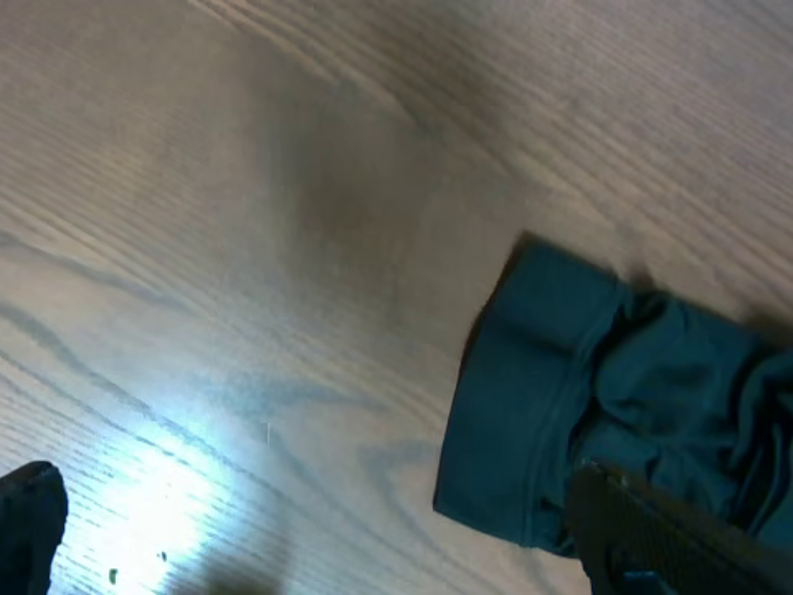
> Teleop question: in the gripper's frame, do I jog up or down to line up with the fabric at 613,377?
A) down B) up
A
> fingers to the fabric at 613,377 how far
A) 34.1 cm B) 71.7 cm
A
